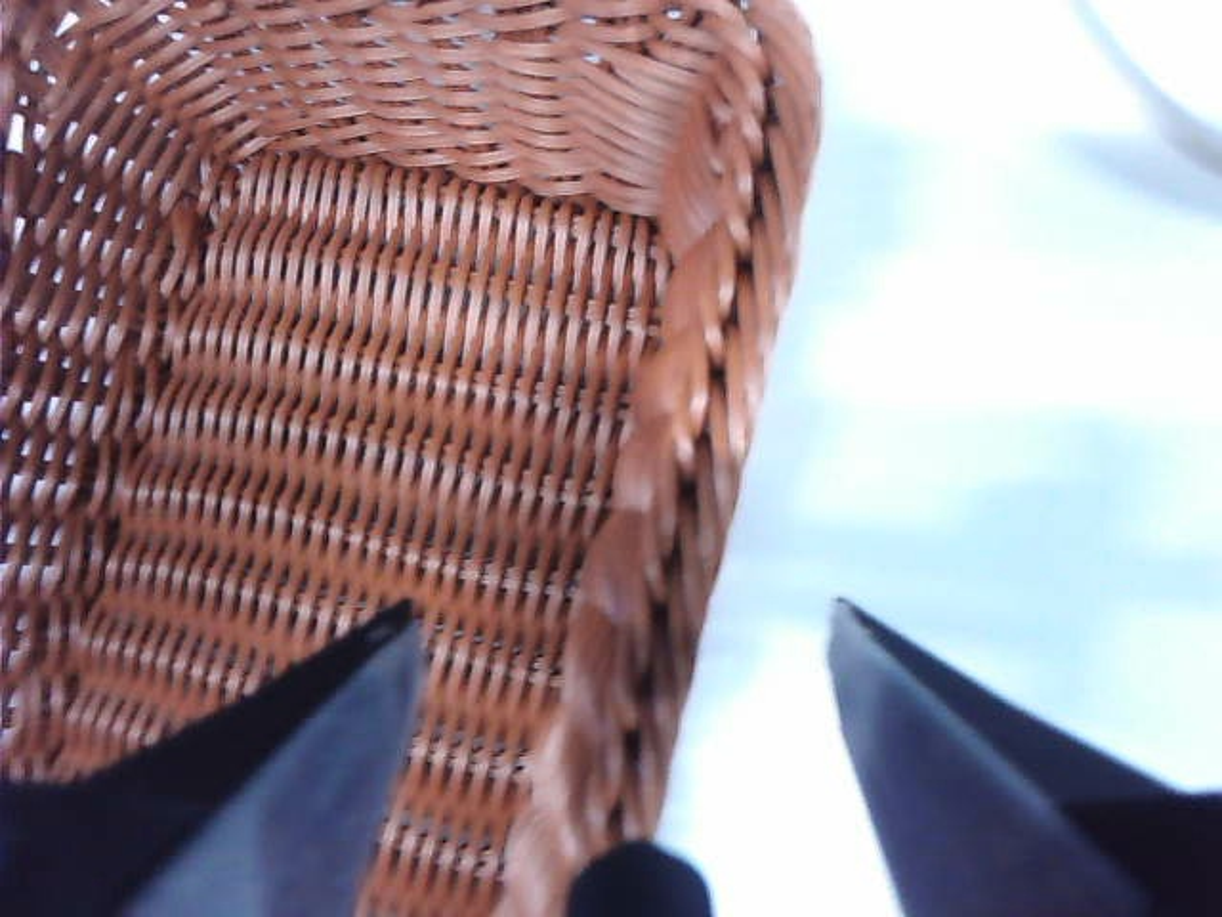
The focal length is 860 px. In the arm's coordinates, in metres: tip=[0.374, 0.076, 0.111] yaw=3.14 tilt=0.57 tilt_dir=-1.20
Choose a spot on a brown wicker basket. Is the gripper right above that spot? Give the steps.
Brown wicker basket: at (392, 295)
Where the gripper would land: (634, 662)
Gap right in the image ≈ -0.080 m
Gap up in the image ≈ 0.085 m
Image right, in the arm's axes = (cos(yaw), sin(yaw)) = (cos(3.14), sin(3.14)) = (-1.000, 0.002)
Image up, in the arm's axes = (-sin(yaw), cos(yaw)) = (-0.002, -1.000)
Move = gap right * image right + gap up * image up = -0.080 * (-1.000, 0.002) + 0.085 * (-0.002, -1.000) = (0.080, -0.085) m
Goal = tip + move = (0.374, 0.076) + (0.080, -0.085) = (0.454, -0.009) m
Distance to move = sqrt(0.080^2 + (-0.085)^2) = 0.117 m
Lined up (within 0.02 m)? 0.117 >= 0.02, so no
